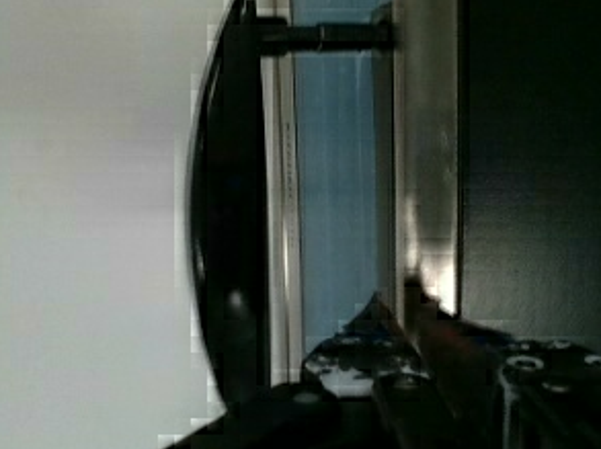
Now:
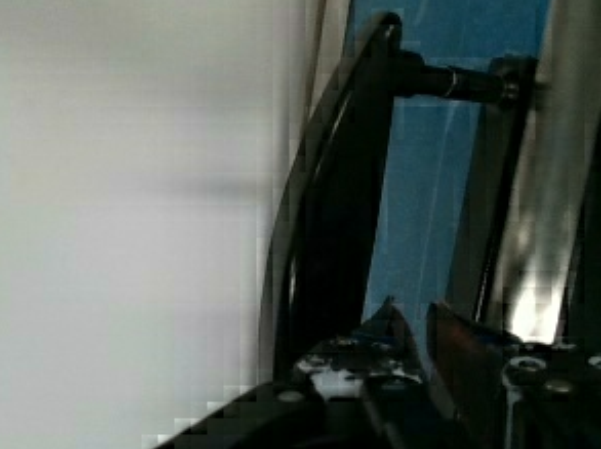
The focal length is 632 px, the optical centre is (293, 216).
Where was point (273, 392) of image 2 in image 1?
on the gripper
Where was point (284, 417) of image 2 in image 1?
on the gripper
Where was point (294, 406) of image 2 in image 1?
on the gripper
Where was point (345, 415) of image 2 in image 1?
on the gripper
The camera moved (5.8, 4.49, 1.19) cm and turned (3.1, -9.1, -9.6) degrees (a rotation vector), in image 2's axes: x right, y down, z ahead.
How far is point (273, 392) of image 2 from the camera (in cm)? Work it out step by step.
Match in image 1: it moves with the camera, so can't triangulate
Estimated depth ~ 10.6 cm
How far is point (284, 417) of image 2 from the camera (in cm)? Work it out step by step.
Match in image 1: it moves with the camera, so can't triangulate
Estimated depth ~ 9.9 cm
